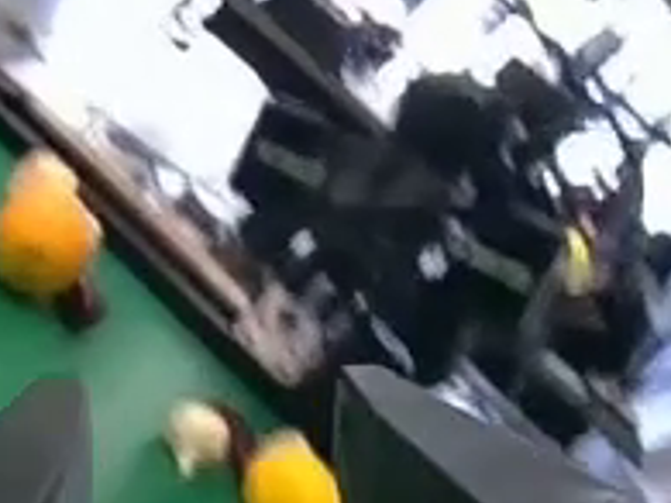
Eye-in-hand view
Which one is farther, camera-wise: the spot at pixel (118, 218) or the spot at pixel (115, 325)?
The spot at pixel (118, 218).
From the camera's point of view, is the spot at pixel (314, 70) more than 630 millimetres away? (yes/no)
Yes.
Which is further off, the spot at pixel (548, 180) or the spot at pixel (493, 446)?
The spot at pixel (548, 180).
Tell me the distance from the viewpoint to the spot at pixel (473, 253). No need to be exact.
~623 millimetres.
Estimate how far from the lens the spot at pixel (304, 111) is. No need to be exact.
~669 millimetres.
